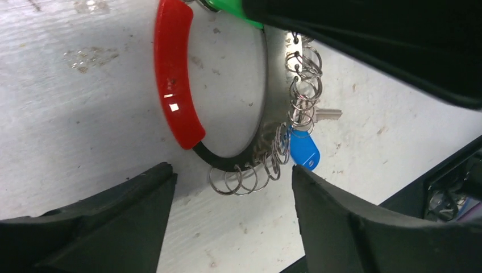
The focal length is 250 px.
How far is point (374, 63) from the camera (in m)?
0.072
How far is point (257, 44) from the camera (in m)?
0.153
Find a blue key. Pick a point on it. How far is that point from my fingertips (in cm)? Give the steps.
Where the fingertips would meet: pixel (231, 167), depth ~ 14.9 cm
Blue key: pixel (305, 153), depth ~ 19.6 cm
Ahead = object depth - fingertip depth = 19.6 - 14.9 = 4.7 cm
Right of the fingertips ~ 5.8 cm
Down from the fingertips ~ -0.6 cm
Total distance = sqrt(ahead**2 + right**2 + down**2) = sqrt(4.7**2 + 5.8**2 + (-0.6)**2) = 7.5 cm
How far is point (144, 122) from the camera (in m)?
0.137
